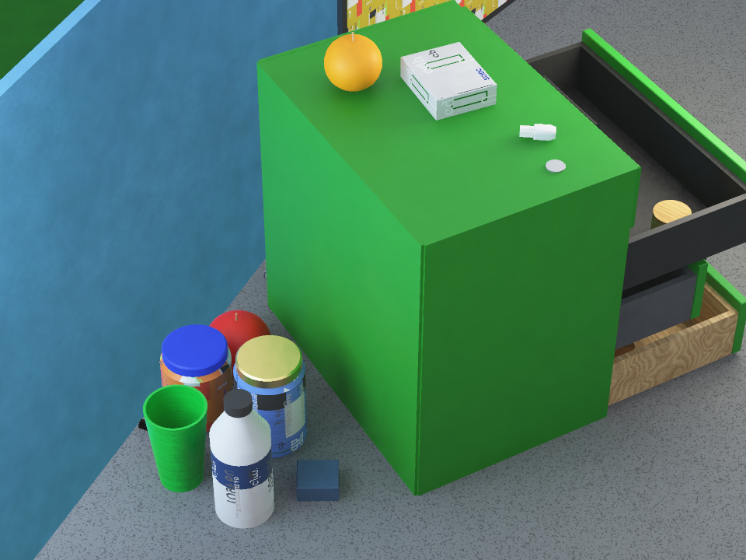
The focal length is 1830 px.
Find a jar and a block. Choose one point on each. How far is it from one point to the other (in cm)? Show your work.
Jar: pixel (199, 365), depth: about 204.2 cm
Block: pixel (317, 480), depth: about 202.3 cm
Difference across the image: about 18.3 cm
Depth difference = 204.2 - 202.3 = 1.9 cm
Total distance = sqrt(difference across the image^2 + depth difference^2) = sqrt(18.3^2 + 1.9^2) = 18.4 cm
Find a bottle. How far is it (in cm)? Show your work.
Pixel: (242, 463)
Opposite edges: (211, 460), (271, 456)
Size in pixels = sqrt((271 - 211)^2 + (460 - 456)^2) = 60 px
Real size: about 6.4 cm
Distance = focal length * real size / size in pixels = 1830 * 6.4 / 60 = 195.2 cm
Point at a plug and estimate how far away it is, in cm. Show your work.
Pixel: (538, 131)
Opposite edges: (520, 130), (555, 133)
Size in pixels = sqrt((555 - 520)^2 + (133 - 130)^2) = 35 px
Real size: about 3.7 cm
Distance = focal length * real size / size in pixels = 1830 * 3.7 / 35 = 193.5 cm
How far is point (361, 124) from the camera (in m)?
1.945
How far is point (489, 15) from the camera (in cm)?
251.7
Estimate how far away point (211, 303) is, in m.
3.153
